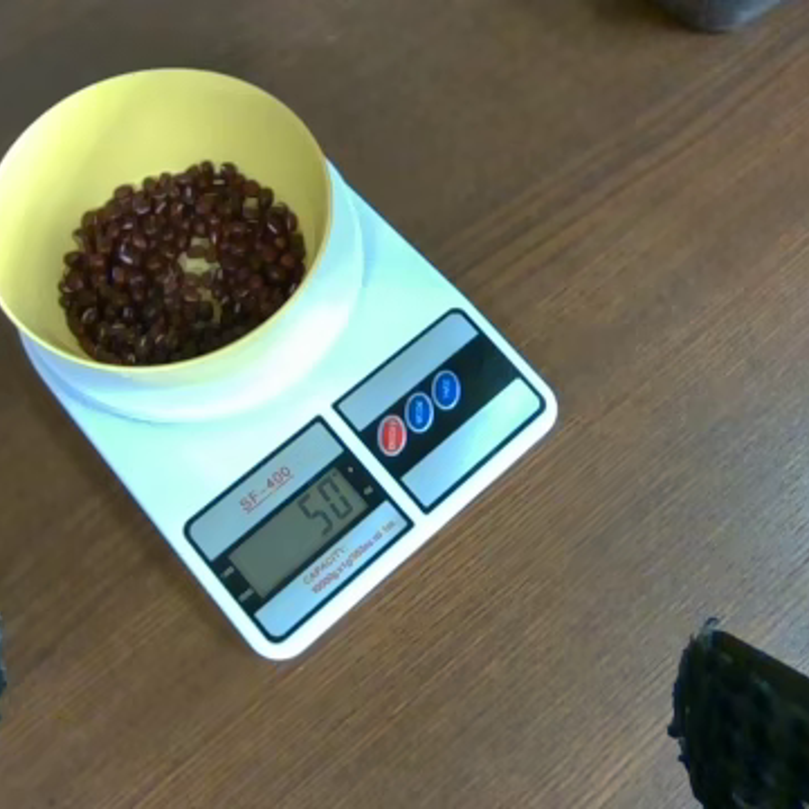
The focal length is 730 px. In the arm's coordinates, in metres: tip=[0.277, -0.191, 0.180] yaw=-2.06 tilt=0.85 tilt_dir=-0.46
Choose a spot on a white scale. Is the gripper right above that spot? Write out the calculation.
White scale: at (300, 486)
Spot straight below the gripper: (364, 691)
Offset right in the picture ≈ -0.024 m
Offset up in the picture ≈ 0.073 m
Picture right, in the arm's axes = (cos(yaw), sin(yaw)) = (cos(-2.06), sin(-2.06)) = (-0.470, -0.883)
Picture up, in the arm's axes = (-sin(yaw), cos(yaw)) = (0.883, -0.470)
Move = offset right * picture right + offset up * picture up = -0.024 * (-0.470, -0.883) + 0.073 * (0.883, -0.470) = (0.076, -0.013) m
Goal = tip + move = (0.277, -0.191) + (0.076, -0.013) = (0.353, -0.204) m
Length of the move = sqrt(0.076^2 + (-0.013)^2) = 0.077 m
Lined up (within 0.02 m)? 0.077 >= 0.02, so no
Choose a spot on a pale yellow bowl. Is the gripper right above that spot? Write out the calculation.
Pale yellow bowl: at (151, 122)
Spot straight below the gripper: (364, 691)
Offset right in the picture ≈ -0.082 m
Offset up in the picture ≈ 0.202 m
Picture right, in the arm's axes = (cos(yaw), sin(yaw)) = (cos(-2.06), sin(-2.06)) = (-0.470, -0.883)
Picture up, in the arm's axes = (-sin(yaw), cos(yaw)) = (0.883, -0.470)
Move = offset right * picture right + offset up * picture up = -0.082 * (-0.470, -0.883) + 0.202 * (0.883, -0.470) = (0.217, -0.023) m
Goal = tip + move = (0.277, -0.191) + (0.217, -0.023) = (0.494, -0.214) m
Length of the move = sqrt(0.217^2 + (-0.023)^2) = 0.218 m
Lined up (within 0.02 m)? 0.218 >= 0.02, so no
